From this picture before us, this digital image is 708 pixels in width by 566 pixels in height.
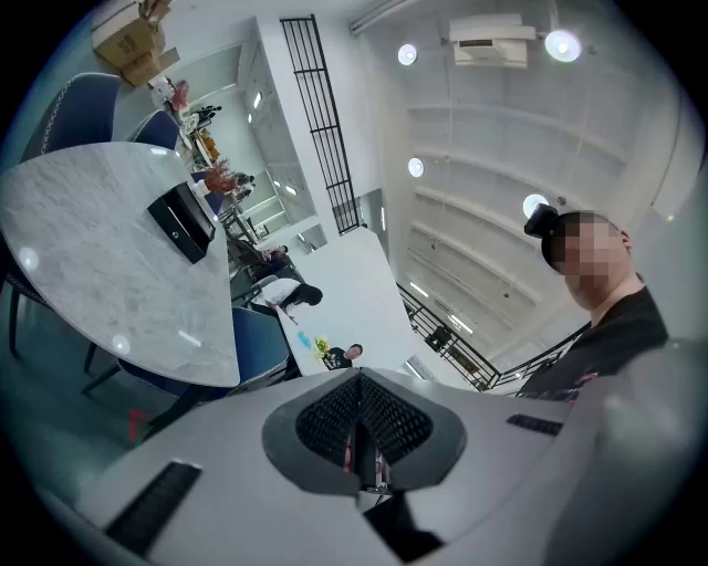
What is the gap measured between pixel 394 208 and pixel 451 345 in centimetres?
463.4

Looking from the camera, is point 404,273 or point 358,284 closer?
point 358,284

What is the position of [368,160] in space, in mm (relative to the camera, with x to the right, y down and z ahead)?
(352, -3422, 4014)

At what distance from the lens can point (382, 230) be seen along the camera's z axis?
20.284 feet

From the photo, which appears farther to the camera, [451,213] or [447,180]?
[451,213]

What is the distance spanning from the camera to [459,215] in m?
4.371

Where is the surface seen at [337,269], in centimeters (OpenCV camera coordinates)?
(-42.2, -34.7, 384.1)

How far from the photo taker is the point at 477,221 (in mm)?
4029

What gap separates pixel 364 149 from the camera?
3749 millimetres

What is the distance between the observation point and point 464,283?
214.31 inches

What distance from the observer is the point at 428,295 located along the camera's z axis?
6.897 meters

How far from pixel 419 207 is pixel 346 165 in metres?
2.971

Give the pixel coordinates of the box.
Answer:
(183, 220)

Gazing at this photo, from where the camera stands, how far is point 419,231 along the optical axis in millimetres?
6005

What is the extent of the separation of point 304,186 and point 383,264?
279.2 cm

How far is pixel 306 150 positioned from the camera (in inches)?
124.38

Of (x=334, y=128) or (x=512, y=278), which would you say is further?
(x=512, y=278)

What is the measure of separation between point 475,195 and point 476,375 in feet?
15.421
